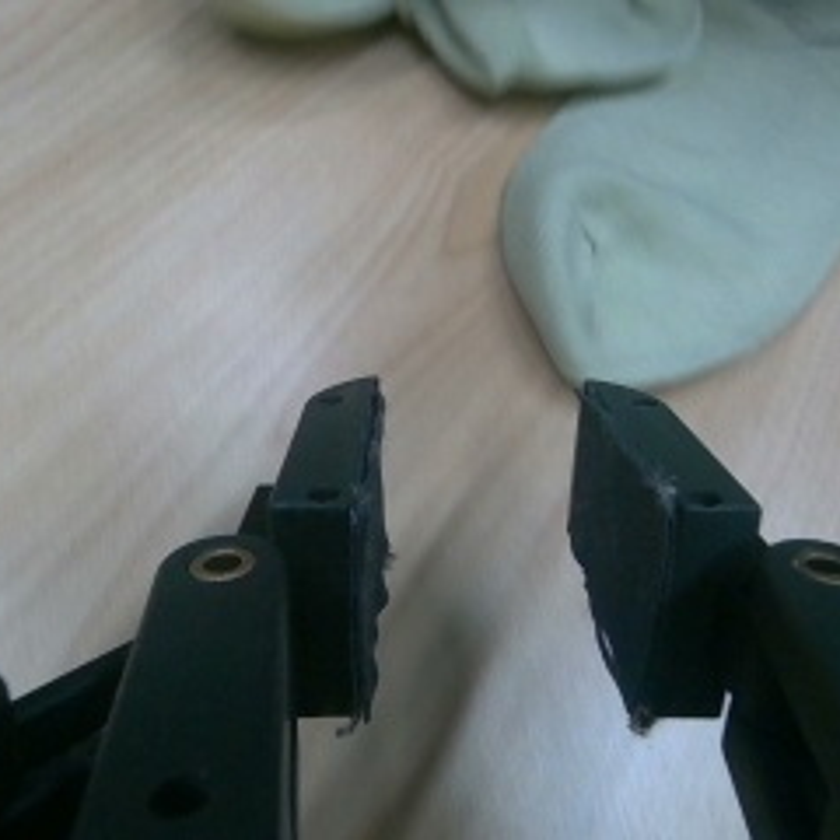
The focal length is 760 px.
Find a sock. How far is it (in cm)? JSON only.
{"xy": [694, 183], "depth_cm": 19.0}
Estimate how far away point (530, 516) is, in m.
0.137
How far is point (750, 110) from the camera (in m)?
0.211
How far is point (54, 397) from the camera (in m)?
0.135
